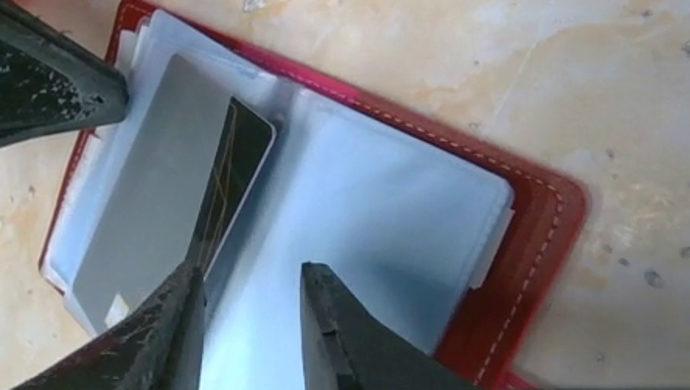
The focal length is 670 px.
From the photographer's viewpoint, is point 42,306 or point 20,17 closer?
point 20,17

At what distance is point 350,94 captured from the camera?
0.169m

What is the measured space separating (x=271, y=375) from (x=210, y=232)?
4.1 cm

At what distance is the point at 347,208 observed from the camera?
163 millimetres

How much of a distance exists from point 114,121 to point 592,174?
138mm

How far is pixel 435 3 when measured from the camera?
0.516 feet

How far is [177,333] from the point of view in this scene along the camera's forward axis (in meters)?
0.104

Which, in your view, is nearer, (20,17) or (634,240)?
(634,240)

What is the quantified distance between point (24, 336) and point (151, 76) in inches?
4.87

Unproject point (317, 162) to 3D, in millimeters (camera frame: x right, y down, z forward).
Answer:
(-7, -8, 168)

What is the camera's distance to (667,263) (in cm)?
13.1

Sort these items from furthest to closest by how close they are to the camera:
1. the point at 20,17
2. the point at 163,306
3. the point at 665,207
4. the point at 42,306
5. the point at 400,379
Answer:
the point at 42,306, the point at 20,17, the point at 665,207, the point at 163,306, the point at 400,379

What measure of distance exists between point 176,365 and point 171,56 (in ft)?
0.403

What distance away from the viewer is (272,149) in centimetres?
17.5

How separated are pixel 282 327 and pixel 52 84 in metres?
0.097

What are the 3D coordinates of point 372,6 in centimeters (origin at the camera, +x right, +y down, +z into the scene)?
(0.6, -4.7, 16.7)

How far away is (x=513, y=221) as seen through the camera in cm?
14.5

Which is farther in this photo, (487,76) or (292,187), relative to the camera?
(292,187)

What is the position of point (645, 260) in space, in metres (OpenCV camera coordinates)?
(0.056, 0.012, 0.133)

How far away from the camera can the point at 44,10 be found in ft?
0.814

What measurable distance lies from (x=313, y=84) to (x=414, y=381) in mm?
106

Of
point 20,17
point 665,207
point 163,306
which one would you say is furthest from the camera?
point 20,17

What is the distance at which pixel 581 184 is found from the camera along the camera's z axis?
0.139 metres
